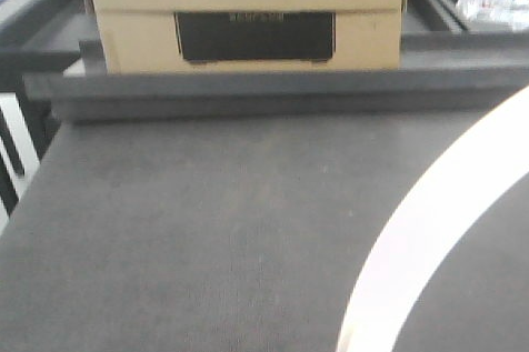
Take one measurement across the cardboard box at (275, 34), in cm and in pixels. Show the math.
Real size ≈ 44.5 cm
Edge pixels: (100, 34), (399, 34)
Apparent size = 399 - 100 = 299 px
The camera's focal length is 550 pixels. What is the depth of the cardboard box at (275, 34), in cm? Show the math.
Depth = focal length × real size / apparent size = 550 × 44.5 / 299 = 81.9 cm
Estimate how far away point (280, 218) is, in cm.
69.1
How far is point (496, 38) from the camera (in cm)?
113.6
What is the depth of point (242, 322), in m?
0.550
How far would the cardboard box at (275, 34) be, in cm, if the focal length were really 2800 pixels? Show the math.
Depth = focal length × real size / apparent size = 2800 × 44.5 / 299 = 416.7 cm
